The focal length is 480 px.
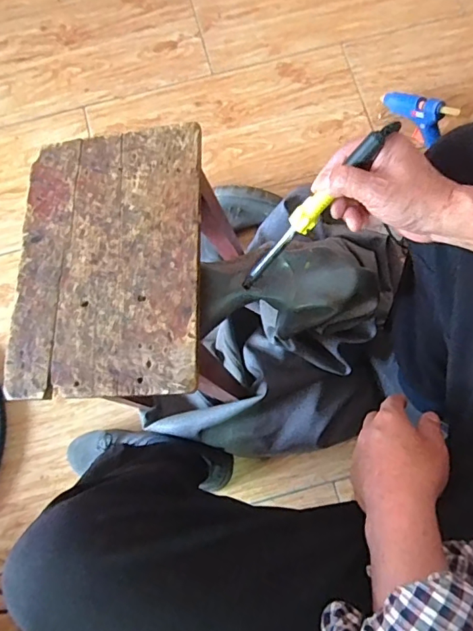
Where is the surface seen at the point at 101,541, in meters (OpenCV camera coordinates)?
(-0.098, 0.164, 0.346)

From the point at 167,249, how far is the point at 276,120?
1.922 ft

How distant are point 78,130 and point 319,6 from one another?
1.939 feet

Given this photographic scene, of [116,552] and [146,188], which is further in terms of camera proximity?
[146,188]

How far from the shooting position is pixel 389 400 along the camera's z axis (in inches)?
17.65

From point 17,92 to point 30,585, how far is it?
99.2 cm

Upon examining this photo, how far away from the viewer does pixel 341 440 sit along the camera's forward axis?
0.785 meters

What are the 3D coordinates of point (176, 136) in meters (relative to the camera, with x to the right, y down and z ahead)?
(-0.070, -0.210, 0.560)

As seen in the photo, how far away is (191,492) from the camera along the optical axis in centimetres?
43.7

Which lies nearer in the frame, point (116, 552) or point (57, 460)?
point (116, 552)

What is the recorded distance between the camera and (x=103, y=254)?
1.761ft

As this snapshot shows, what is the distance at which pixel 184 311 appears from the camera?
498 mm

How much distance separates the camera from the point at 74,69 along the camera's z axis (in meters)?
1.013

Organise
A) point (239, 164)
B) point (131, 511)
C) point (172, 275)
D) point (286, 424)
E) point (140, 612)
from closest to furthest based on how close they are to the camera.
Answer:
point (140, 612)
point (131, 511)
point (172, 275)
point (286, 424)
point (239, 164)

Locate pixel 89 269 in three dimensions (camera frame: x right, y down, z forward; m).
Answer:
(-0.165, -0.052, 0.534)

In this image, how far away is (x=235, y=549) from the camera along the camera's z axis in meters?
0.365

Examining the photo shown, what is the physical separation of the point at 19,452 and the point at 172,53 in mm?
858

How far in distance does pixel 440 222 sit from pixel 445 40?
0.822m

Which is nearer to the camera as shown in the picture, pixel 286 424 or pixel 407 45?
pixel 286 424

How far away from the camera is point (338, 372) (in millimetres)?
726

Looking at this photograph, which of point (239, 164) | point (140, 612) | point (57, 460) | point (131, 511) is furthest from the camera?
point (239, 164)

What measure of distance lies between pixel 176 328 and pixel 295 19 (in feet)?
2.870

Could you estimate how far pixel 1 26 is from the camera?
1036 mm
